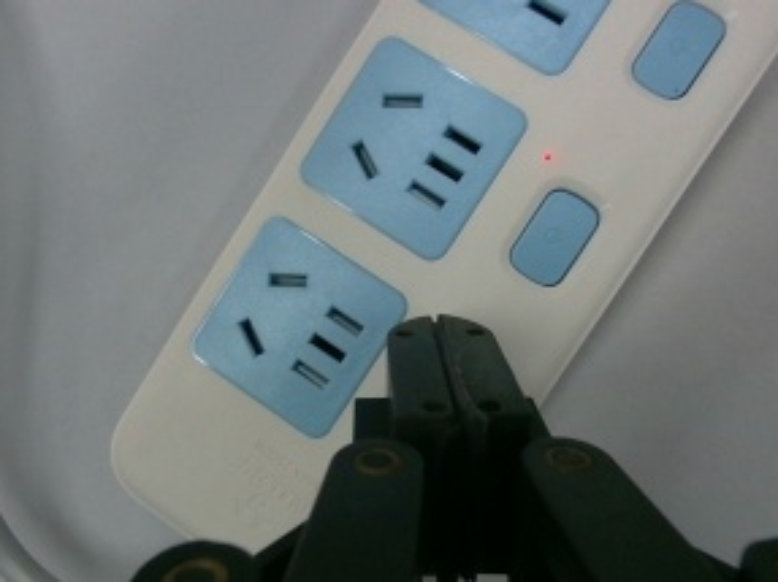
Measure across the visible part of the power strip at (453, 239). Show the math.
True size ≈ 7.0 cm
Endpoints: (295, 134), (588, 329)
Size in pixels = √((588 - 295)² + (329 - 134)²) = 352 px
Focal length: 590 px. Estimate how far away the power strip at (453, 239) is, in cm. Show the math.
Distance from the camera = focal length × true size / size in pixels = 590 × 7.0 / 352 = 11.7 cm
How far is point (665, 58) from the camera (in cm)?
11.0
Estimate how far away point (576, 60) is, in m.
0.112
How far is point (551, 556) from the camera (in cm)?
6.2
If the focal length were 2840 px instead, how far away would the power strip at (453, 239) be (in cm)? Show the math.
Distance from the camera = focal length × true size / size in pixels = 2840 × 7.0 / 352 = 56.5 cm
